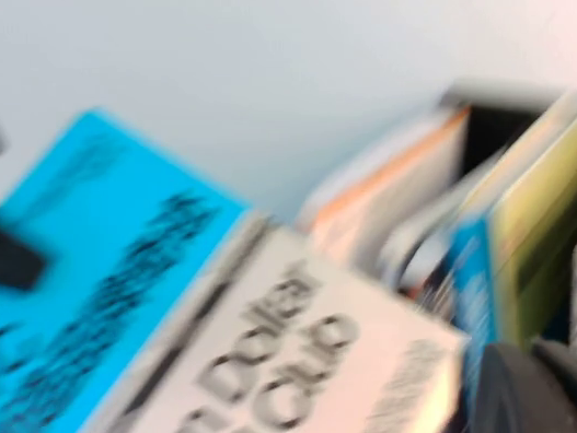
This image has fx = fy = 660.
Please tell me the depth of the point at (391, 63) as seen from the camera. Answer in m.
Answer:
0.602 m.
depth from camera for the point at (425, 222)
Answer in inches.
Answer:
17.8 in.
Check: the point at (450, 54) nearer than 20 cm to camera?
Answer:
Nope.
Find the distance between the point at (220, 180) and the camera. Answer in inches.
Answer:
30.1 in.
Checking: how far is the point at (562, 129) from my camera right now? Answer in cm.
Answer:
50.0 cm.
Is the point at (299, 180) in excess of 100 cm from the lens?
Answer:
Nope.
